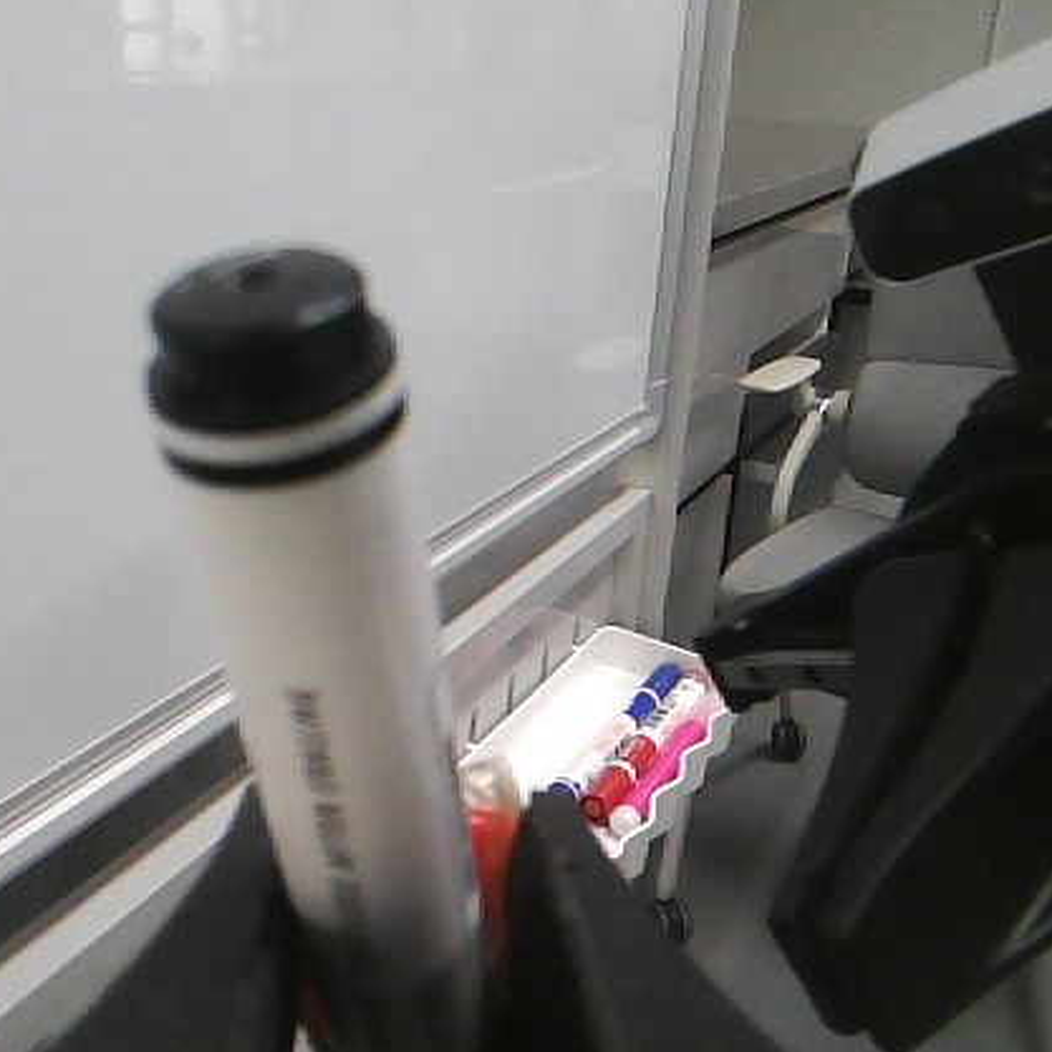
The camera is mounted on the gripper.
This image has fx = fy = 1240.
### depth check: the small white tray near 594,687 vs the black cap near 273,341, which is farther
The small white tray.

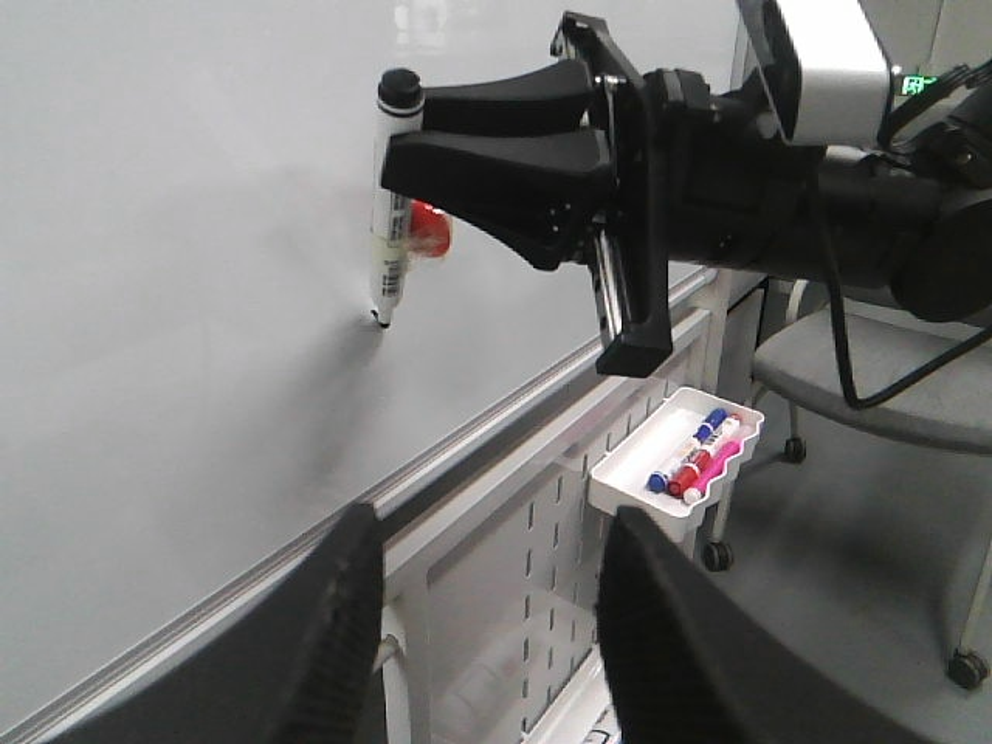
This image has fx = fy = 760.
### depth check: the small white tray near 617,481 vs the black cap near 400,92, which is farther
The small white tray.

